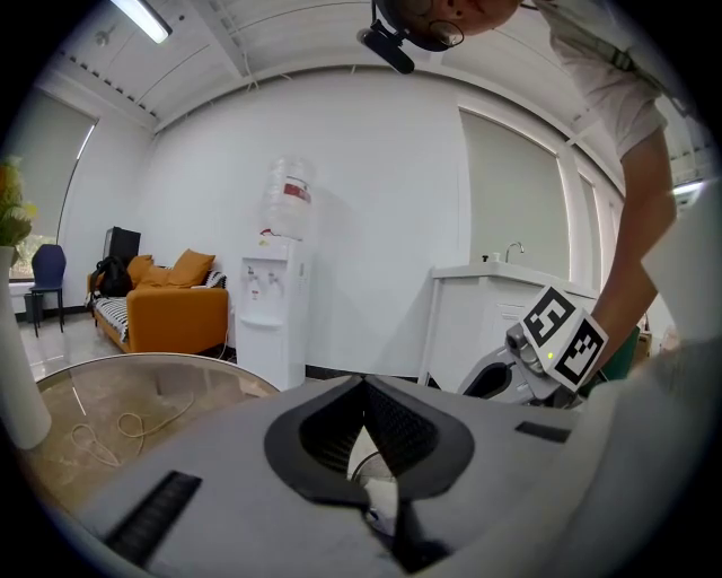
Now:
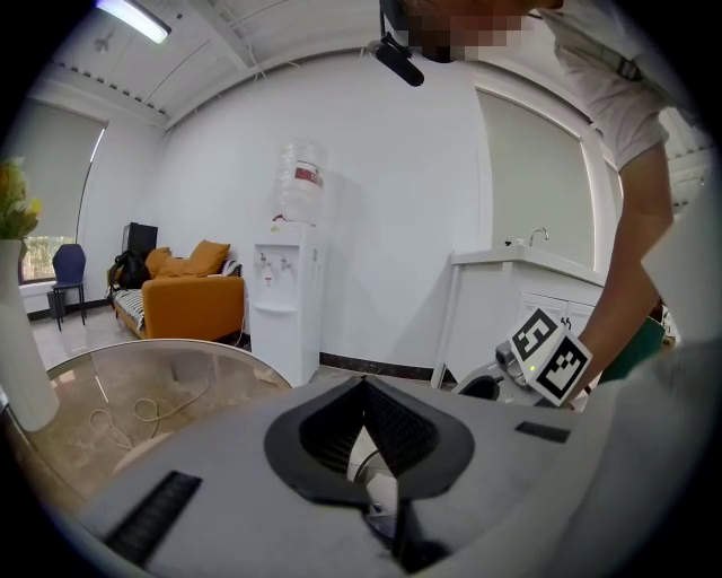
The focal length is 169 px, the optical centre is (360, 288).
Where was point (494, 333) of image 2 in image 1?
[475, 343]
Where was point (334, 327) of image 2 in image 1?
[320, 340]
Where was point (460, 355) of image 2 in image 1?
[444, 364]
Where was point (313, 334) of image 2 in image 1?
[299, 347]
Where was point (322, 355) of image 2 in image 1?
[307, 367]
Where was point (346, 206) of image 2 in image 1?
[333, 221]
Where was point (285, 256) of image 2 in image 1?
[273, 270]
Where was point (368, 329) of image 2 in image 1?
[353, 341]
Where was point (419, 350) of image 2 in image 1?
[403, 360]
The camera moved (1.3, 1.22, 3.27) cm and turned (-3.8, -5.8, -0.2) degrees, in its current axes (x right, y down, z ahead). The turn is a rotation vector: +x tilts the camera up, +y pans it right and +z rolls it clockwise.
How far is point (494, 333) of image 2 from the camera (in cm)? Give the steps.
Match in image 1: (475, 343)
Lens distortion: too large to triangulate
Depth ~ 50.3 cm
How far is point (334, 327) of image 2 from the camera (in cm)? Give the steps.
Match in image 1: (320, 340)
Lens distortion: small
Corrected for the turn = (320, 340) rotated by (3.8, 5.8, 0.2) degrees = (338, 327)
Parallax in x = 338 - 334 = 4 px, too small to triangulate
Depth ~ 106.4 cm
